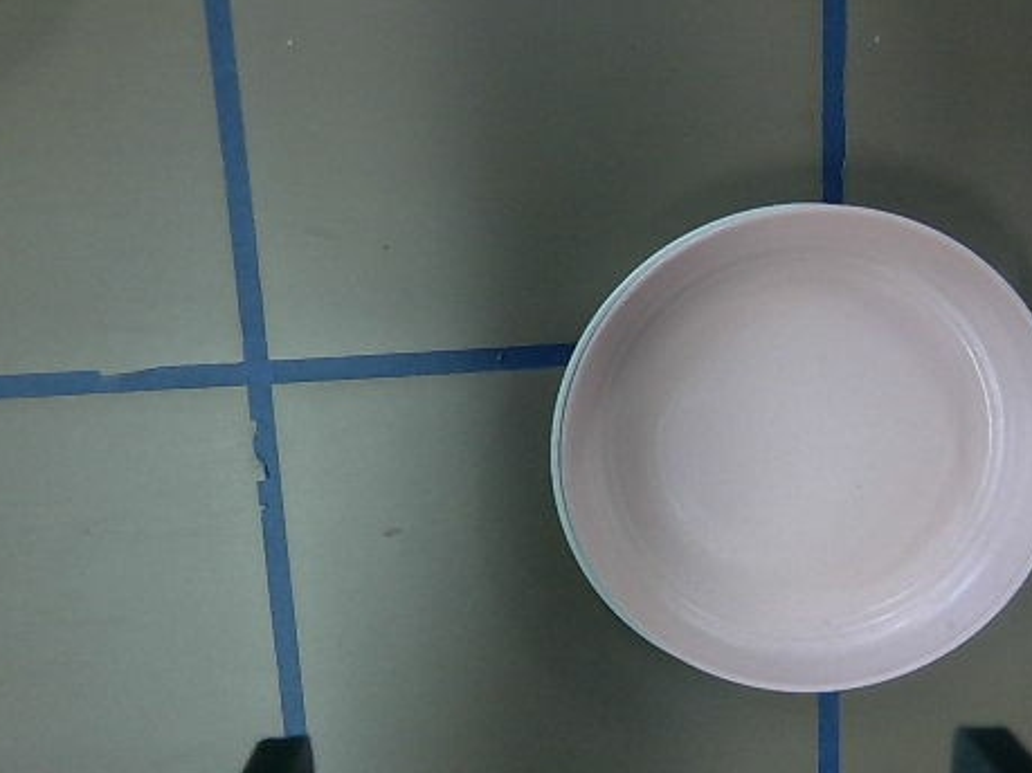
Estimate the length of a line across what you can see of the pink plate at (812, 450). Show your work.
Physical size ≈ 20.5 cm
Edge pixels: (809, 205), (809, 690)
Apparent size = 690 - 205 = 485 px
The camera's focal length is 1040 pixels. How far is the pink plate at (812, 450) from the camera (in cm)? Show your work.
Distance from the camera = focal length · physical size / apparent size = 1040 · 20.5 / 485 = 44.0 cm
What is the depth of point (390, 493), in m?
0.449
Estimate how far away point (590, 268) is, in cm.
43.5
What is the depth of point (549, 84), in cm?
41.9
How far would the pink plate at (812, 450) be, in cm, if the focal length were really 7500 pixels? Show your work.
Distance from the camera = focal length · physical size / apparent size = 7500 · 20.5 / 485 = 317.0 cm
